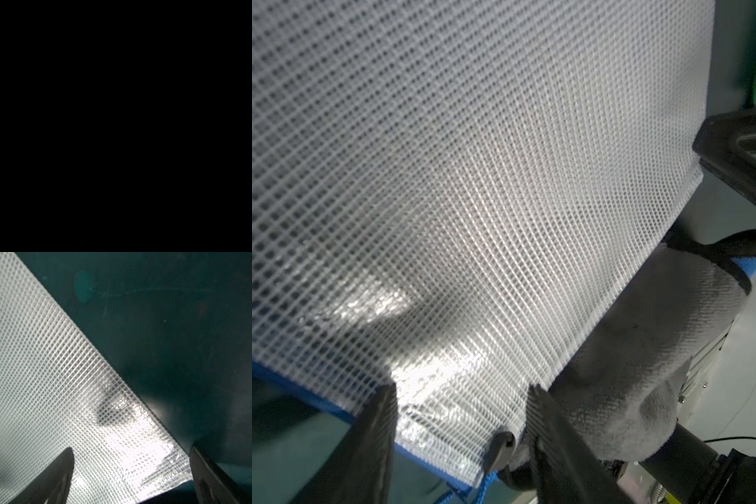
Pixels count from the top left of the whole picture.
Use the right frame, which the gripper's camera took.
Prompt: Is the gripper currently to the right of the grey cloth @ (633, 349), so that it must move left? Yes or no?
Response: no

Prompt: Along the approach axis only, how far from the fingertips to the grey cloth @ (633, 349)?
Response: 5.3 cm forward.

